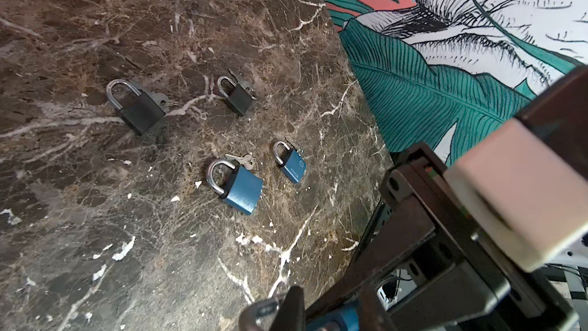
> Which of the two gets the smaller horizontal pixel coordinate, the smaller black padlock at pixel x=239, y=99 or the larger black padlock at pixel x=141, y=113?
The larger black padlock
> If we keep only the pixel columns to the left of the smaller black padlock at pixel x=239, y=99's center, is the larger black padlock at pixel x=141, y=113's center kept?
Yes
